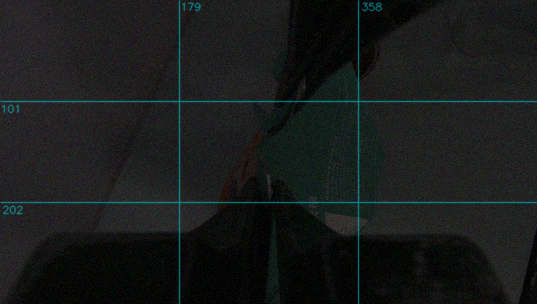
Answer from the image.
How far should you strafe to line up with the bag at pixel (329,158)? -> 4.6 centimetres to the right
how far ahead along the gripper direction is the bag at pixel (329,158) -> 4.3 centimetres
